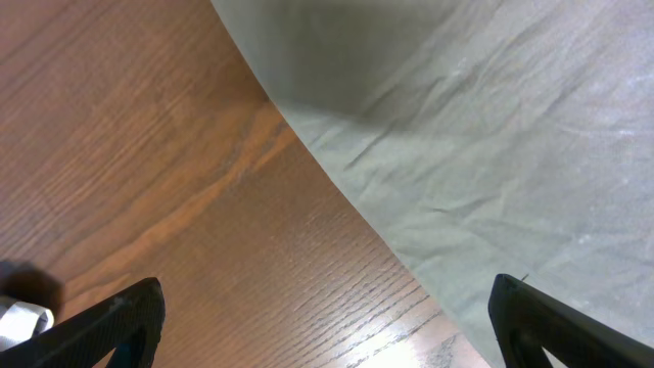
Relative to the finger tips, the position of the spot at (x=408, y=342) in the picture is lower.
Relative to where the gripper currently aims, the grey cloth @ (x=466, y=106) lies 89 mm right and 28 mm up.
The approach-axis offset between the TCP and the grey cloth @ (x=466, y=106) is 140 mm.
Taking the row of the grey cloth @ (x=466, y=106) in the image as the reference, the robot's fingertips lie below it.
